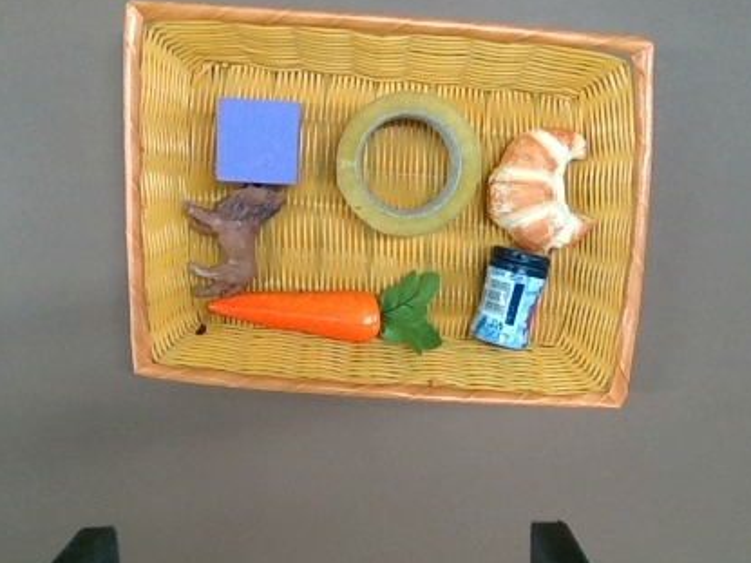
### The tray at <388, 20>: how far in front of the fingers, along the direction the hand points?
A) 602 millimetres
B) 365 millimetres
B

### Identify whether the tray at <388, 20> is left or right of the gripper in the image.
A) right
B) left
A

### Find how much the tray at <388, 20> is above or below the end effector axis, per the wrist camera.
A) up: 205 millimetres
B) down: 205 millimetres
A

